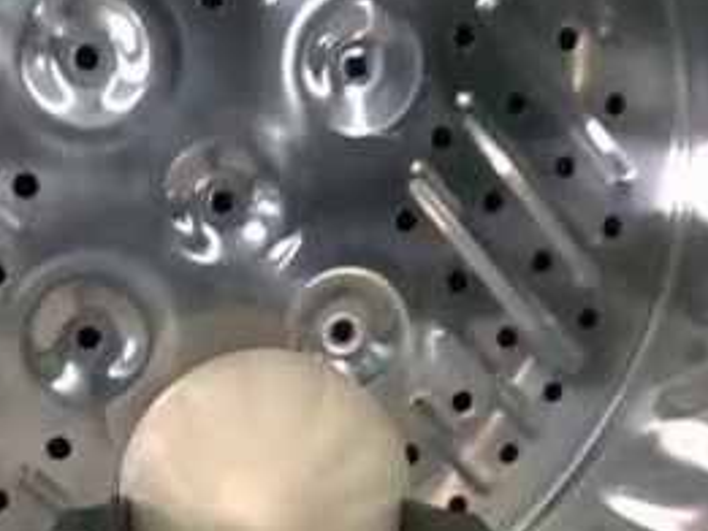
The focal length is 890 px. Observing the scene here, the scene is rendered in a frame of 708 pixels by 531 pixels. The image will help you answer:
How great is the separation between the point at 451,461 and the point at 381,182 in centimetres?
8.6

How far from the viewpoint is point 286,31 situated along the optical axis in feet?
0.77

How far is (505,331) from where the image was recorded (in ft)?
0.90

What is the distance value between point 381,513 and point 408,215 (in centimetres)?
8.4

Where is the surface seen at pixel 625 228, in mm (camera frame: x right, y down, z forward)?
(78, -10, 275)

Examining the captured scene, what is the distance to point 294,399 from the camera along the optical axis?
0.776 feet

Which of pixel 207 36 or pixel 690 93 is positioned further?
pixel 690 93

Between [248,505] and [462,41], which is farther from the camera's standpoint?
[462,41]

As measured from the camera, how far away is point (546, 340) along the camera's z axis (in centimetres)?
27.5

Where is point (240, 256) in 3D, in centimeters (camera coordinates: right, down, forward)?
(-3.2, -0.2, 24.2)

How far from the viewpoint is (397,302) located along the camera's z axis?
0.26m

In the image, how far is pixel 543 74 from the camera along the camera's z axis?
0.26 meters

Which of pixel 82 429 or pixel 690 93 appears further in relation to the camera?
pixel 690 93

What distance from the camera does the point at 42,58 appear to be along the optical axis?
216 mm

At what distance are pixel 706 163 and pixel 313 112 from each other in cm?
11.4

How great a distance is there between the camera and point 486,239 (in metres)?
0.27

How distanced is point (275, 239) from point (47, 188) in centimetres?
6.3

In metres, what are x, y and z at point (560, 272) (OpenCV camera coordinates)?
(0.059, 0.002, 0.274)

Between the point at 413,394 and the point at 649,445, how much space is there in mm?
68

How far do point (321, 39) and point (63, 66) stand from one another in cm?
6.8

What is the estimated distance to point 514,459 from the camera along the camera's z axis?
0.28m
